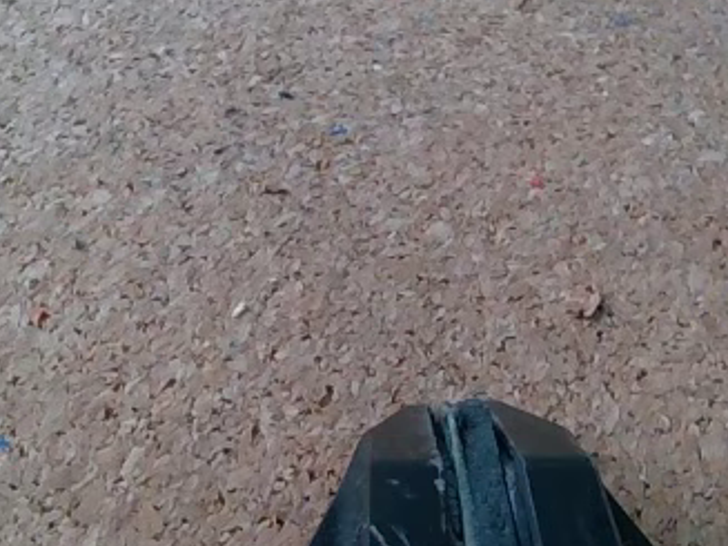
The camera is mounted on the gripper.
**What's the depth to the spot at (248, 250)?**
Approx. 126 millimeters

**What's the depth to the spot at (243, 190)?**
Approx. 133 millimeters

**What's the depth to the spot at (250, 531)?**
Approx. 100 millimeters

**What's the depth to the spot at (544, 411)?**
Approx. 110 millimeters

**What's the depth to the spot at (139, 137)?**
Approx. 140 millimeters

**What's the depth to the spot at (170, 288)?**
Approx. 122 millimeters

